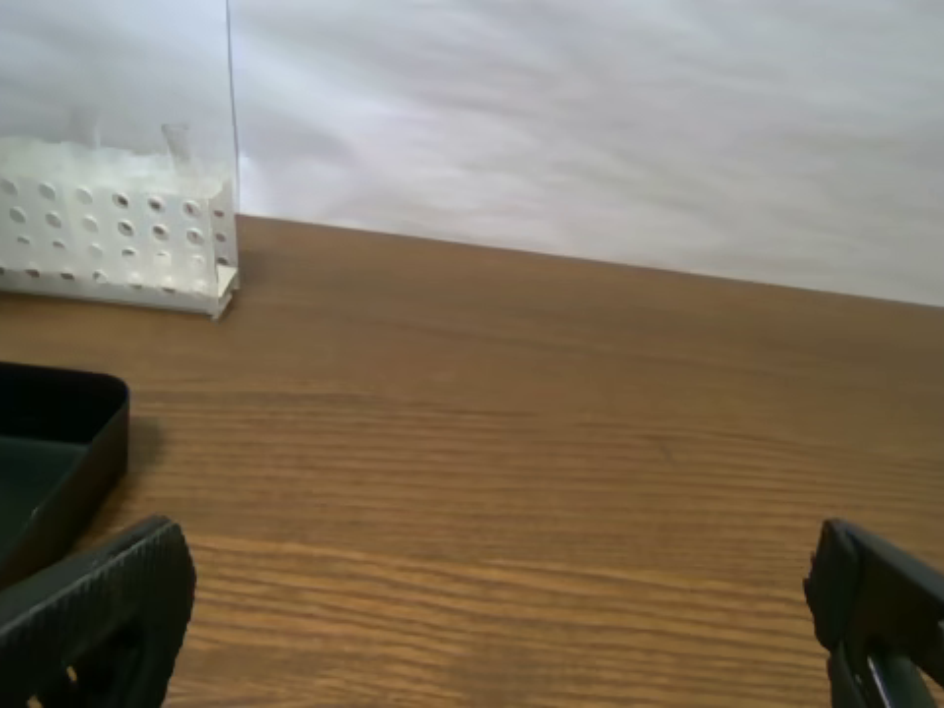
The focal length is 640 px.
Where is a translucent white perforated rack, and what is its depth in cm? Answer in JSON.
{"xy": [65, 219], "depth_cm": 40.8}
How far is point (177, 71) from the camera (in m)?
0.54
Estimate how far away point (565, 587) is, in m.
0.30
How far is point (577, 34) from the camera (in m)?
0.53
